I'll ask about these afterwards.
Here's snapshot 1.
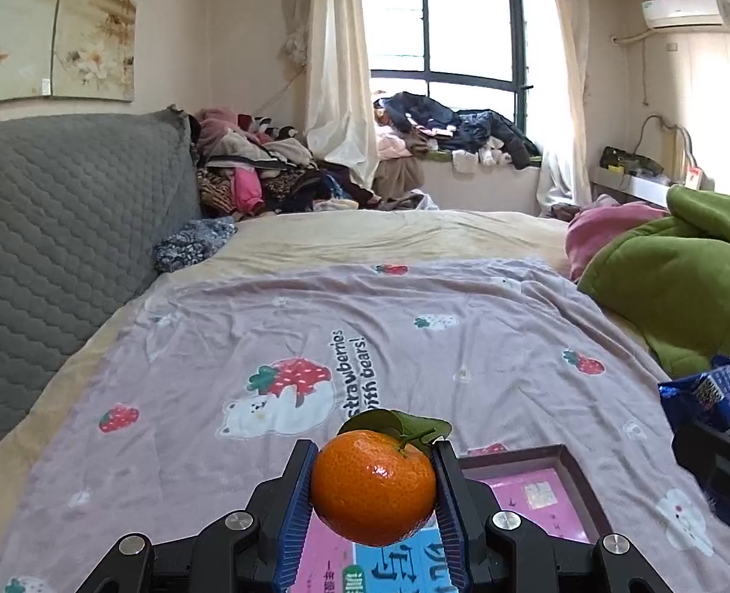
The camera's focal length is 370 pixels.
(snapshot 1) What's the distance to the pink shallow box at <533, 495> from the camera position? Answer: Maybe 307 millimetres.
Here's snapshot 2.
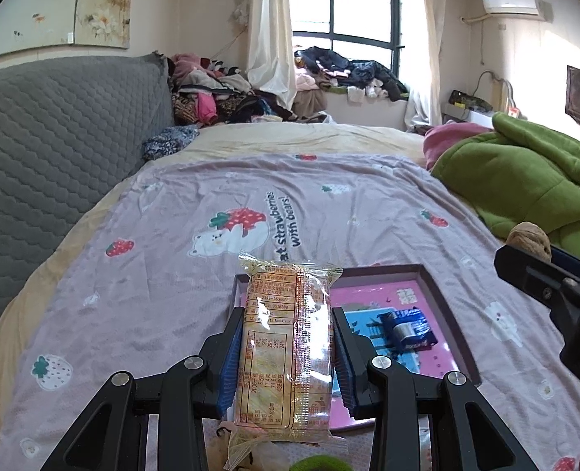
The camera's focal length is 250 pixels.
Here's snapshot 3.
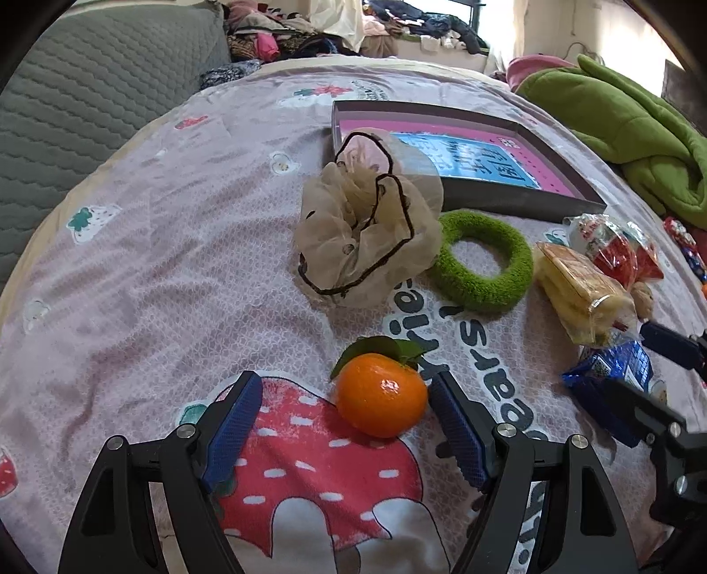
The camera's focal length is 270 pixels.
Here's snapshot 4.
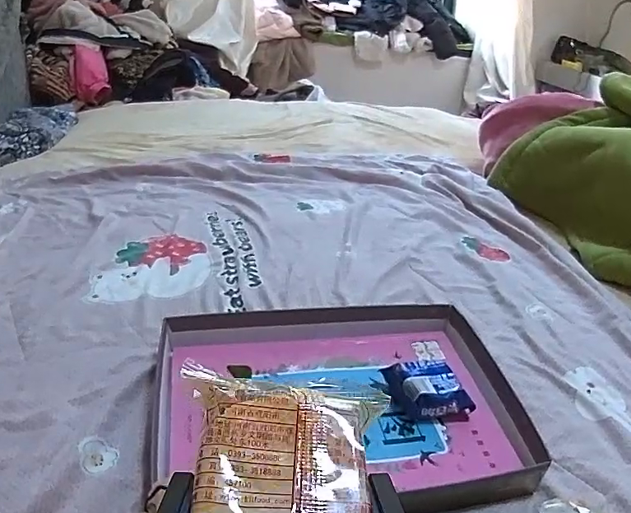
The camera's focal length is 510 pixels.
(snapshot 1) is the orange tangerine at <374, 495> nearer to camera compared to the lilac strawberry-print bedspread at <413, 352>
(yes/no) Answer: Yes.
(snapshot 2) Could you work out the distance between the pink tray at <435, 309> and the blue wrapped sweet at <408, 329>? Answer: Best guess: 82 millimetres.
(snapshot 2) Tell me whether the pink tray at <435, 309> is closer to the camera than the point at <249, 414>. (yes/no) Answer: No.
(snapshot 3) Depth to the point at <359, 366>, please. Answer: About 105 millimetres from the camera.
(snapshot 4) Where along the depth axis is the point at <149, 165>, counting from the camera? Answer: 900 millimetres from the camera.
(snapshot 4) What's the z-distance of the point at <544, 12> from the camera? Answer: Looks like 2751 millimetres.
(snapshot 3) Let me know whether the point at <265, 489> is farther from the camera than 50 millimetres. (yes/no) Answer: Yes.
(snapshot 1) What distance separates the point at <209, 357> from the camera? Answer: Around 551 millimetres.
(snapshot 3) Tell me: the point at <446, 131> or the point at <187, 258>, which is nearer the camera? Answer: The point at <187, 258>, I think.
